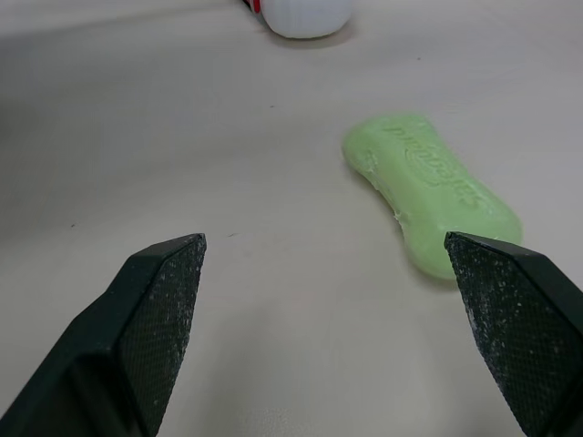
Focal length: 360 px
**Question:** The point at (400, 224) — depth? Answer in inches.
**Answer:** about 6.2 inches

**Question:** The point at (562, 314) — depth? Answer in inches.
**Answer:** about 2.4 inches

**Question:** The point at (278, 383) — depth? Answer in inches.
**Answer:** about 4.8 inches

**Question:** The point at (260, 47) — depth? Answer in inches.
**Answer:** about 10.3 inches

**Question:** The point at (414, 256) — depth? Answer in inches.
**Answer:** about 5.7 inches

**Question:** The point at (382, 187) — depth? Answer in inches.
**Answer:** about 6.6 inches

